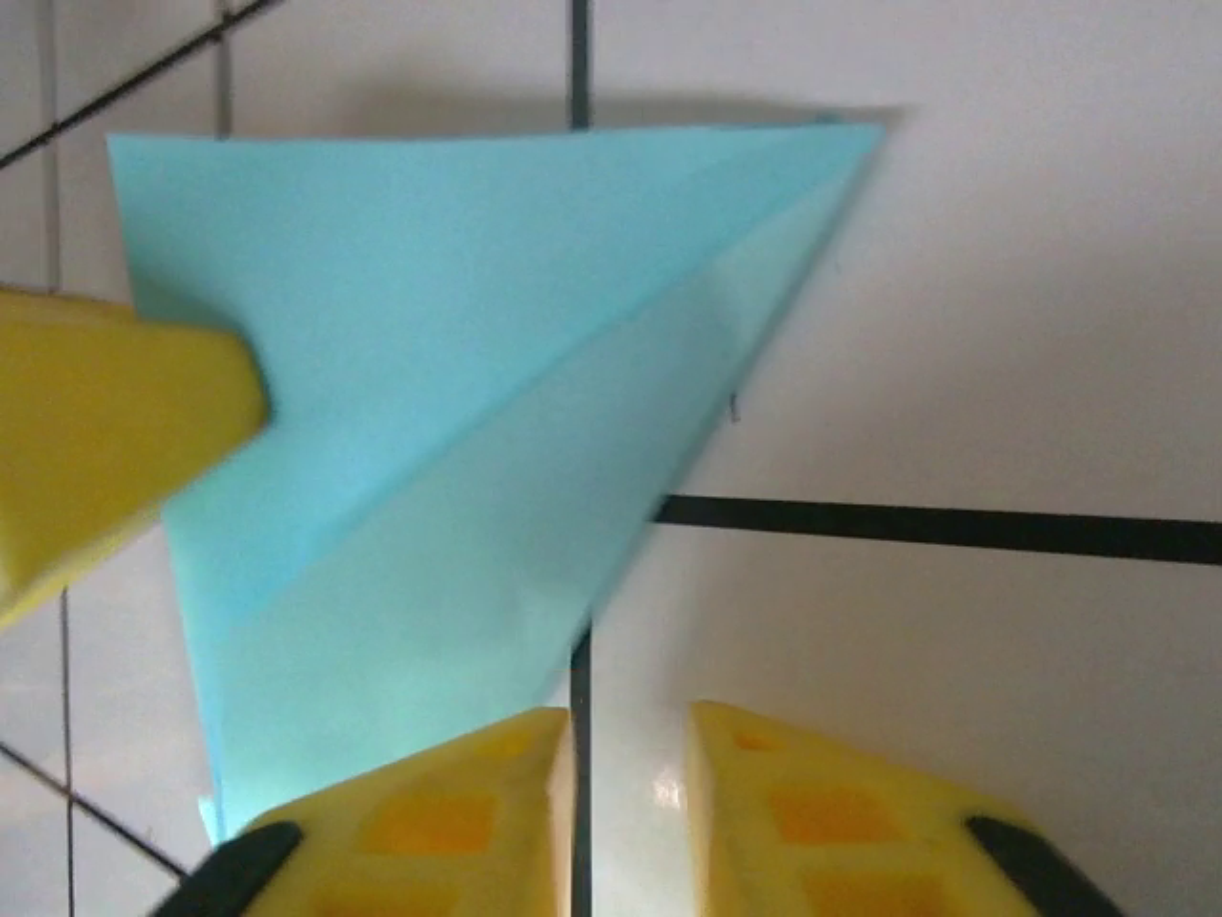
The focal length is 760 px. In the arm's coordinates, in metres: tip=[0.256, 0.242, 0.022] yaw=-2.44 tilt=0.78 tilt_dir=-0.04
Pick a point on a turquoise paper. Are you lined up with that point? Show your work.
Turquoise paper: at (503, 333)
Spot straight below the gripper: (675, 721)
Offset right in the image ~ -0.023 m
Offset up in the image ~ 0.055 m
Image right, in the arm's axes = (cos(yaw), sin(yaw)) = (cos(-2.44), sin(-2.44)) = (-0.764, -0.645)
Image up, in the arm's axes = (-sin(yaw), cos(yaw)) = (0.645, -0.764)
Move = offset right * image right + offset up * image up = -0.023 * (-0.764, -0.645) + 0.055 * (0.645, -0.764) = (0.053, -0.027) m
Target = tip + move = (0.256, 0.242) + (0.053, -0.027) = (0.309, 0.215) m
Distance to move = sqrt(0.053**2 + (-0.027)**2) = 0.059 m
Lined up (within 0.02 m)? 0.059 >= 0.02, so no
